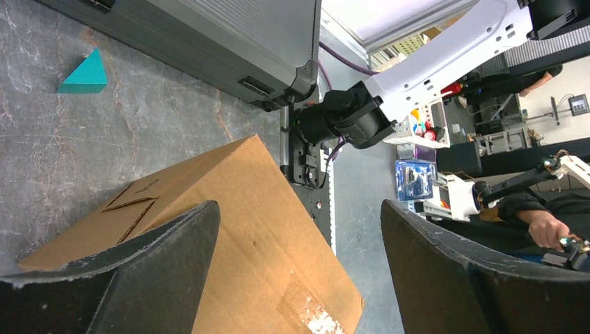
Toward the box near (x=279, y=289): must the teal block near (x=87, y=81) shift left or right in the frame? right
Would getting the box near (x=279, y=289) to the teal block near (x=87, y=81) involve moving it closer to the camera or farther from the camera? farther
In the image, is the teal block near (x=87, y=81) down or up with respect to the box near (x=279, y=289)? up
